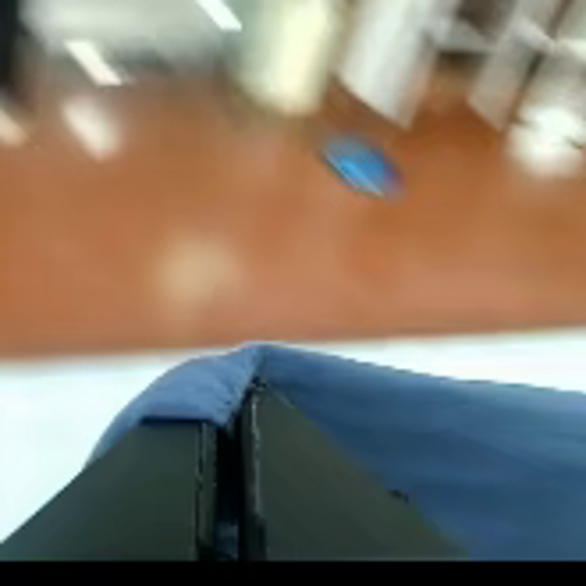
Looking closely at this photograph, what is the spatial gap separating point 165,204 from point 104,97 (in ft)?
0.929

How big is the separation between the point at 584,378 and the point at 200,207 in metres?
0.531

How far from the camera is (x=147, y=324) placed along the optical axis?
958 millimetres

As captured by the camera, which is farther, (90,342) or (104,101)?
(104,101)

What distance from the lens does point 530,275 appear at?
1193 millimetres

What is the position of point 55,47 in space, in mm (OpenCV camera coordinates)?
(-397, -410, 1397)

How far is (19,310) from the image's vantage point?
930mm

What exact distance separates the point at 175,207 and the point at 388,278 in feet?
0.975

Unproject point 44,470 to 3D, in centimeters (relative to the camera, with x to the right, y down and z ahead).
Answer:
(-23.0, 16.5, 78.2)

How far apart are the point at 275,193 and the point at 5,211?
374 mm

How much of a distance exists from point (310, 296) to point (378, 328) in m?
0.091

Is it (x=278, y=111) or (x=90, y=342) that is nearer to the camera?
(x=90, y=342)

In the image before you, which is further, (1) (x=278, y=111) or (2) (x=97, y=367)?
(1) (x=278, y=111)

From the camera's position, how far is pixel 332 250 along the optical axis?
3.734ft

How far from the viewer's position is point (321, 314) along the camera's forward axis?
103.6 centimetres

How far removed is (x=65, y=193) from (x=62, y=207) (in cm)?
3.3

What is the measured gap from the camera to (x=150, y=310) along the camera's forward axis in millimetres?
976

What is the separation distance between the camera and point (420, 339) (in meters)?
1.041

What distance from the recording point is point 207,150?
125.9cm

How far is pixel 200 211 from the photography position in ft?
3.747

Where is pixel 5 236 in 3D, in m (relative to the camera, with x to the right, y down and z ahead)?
(-0.349, -0.069, 1.017)
